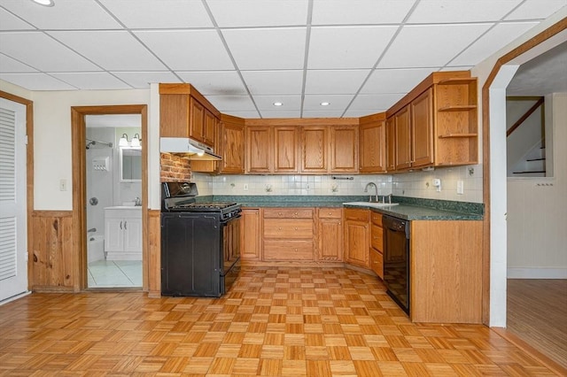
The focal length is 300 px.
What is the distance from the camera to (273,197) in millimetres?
4863

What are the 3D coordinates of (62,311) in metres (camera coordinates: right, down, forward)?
(-2.02, 1.13, 2.73)

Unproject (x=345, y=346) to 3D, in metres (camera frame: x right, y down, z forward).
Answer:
(0.44, 1.12, 2.11)

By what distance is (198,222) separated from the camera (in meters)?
3.07

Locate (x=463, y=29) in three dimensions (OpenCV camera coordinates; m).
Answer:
(1.22, -1.08, 2.02)

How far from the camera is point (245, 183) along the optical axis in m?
4.89

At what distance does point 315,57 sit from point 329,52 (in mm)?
129

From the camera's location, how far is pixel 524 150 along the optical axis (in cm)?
418

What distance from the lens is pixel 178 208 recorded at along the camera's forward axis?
3125 mm

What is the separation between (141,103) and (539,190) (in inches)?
188

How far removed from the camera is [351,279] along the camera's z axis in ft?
12.1

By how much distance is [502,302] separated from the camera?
7.89 feet

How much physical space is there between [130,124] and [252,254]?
3.08 meters

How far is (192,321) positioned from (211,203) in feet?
5.15

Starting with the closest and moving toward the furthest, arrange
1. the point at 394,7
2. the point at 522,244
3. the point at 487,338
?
the point at 394,7
the point at 487,338
the point at 522,244

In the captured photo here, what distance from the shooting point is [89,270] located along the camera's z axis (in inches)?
162

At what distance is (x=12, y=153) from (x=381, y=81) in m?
3.85

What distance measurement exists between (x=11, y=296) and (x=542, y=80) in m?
5.91

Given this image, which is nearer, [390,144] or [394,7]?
[394,7]

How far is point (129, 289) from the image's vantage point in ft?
10.8

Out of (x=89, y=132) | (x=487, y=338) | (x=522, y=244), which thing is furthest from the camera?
(x=89, y=132)

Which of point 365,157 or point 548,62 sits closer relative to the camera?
point 548,62
